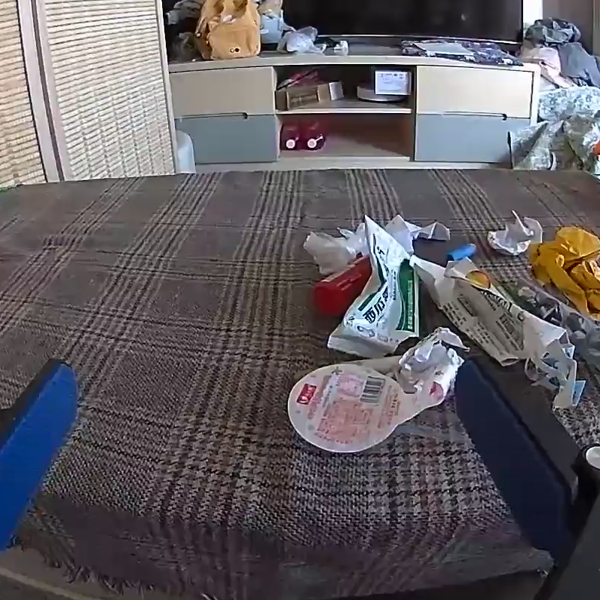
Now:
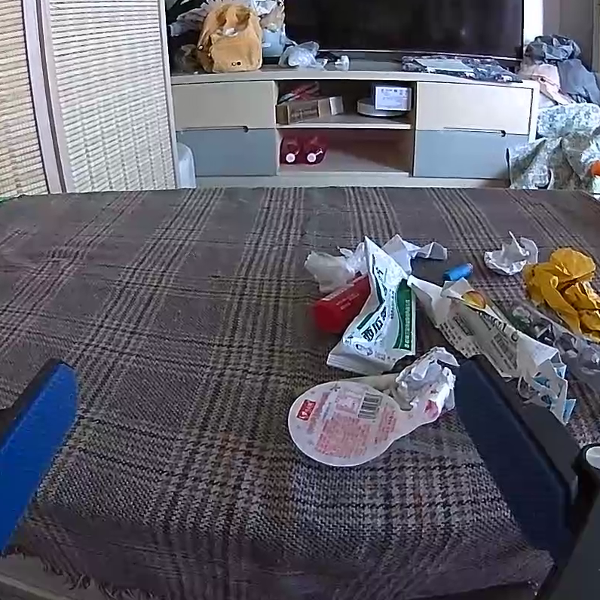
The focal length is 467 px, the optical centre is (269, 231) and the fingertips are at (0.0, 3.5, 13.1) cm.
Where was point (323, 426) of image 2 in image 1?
[324, 410]
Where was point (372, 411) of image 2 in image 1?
[375, 395]
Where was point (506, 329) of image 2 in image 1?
[512, 309]
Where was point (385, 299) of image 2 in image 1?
[387, 280]
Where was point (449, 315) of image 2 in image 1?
[453, 296]
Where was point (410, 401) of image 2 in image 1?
[414, 384]
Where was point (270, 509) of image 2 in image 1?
[269, 498]
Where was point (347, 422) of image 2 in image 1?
[350, 406]
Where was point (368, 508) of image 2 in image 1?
[371, 496]
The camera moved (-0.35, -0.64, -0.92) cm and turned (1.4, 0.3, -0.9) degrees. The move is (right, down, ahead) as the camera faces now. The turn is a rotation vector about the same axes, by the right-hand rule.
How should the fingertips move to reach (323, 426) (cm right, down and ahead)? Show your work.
In image 1: (324, 410)
Lens distortion: too large to triangulate
Depth by eye ≈ 26.1 cm
Right of the camera ≈ 3.2 cm
Down from the camera ≈ 11.7 cm
From the fingertips = (right, down, depth) - fingertips = (3.2, 11.7, 26.1) - (0.0, 3.5, 13.1) = (3.2, 8.2, 13.0) cm
Would the fingertips close on that exact spot? no
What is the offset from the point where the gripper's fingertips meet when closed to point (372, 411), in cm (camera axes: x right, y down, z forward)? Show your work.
In image 1: (375, 395)
Lens distortion: too large to triangulate
Depth by eye ≈ 26.8 cm
Right of the camera ≈ 6.4 cm
Down from the camera ≈ 11.1 cm
From the fingertips = (right, down, depth) - fingertips = (6.4, 11.1, 26.8) - (0.0, 3.5, 13.1) = (6.4, 7.6, 13.7) cm
Would the fingertips close on that exact spot? no
